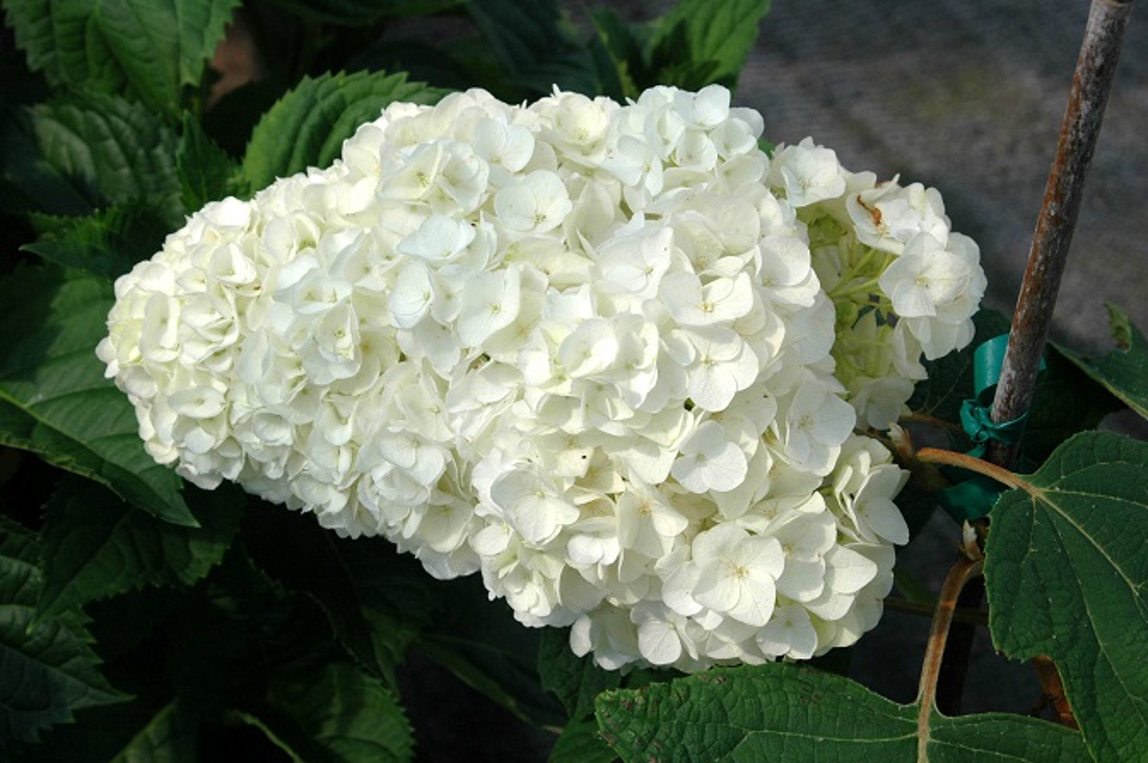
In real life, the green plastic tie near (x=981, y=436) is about 55 millimeters long.
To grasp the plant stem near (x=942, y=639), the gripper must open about 5 millimeters.
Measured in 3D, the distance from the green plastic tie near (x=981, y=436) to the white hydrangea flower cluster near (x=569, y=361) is 140 millimeters.
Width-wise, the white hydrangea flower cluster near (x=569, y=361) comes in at 143 millimeters.
